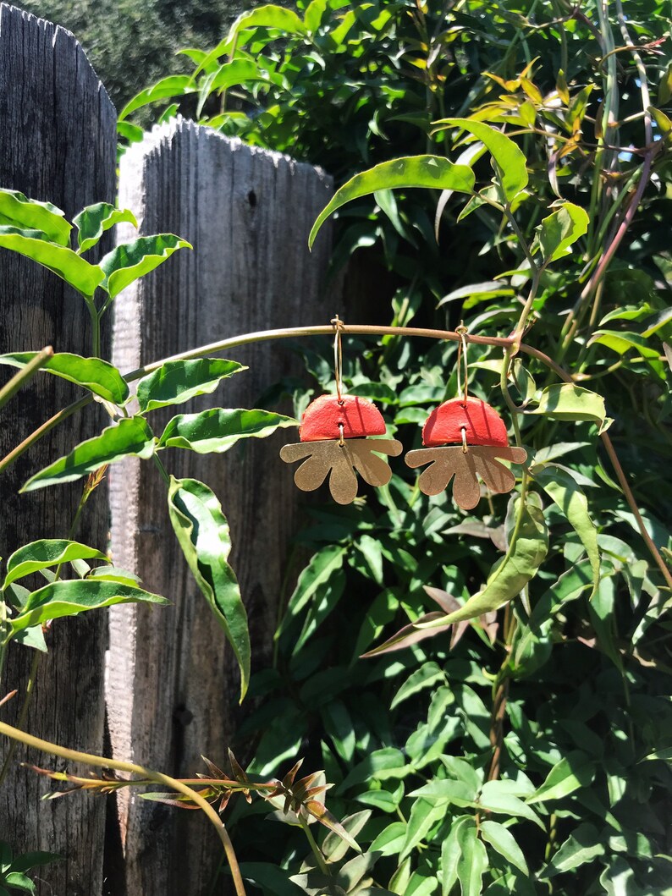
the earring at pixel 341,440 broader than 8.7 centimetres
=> No.
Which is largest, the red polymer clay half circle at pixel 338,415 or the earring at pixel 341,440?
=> earring
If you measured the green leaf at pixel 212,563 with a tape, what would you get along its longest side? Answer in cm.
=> 6.8
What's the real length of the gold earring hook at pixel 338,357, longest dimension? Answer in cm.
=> 3.0
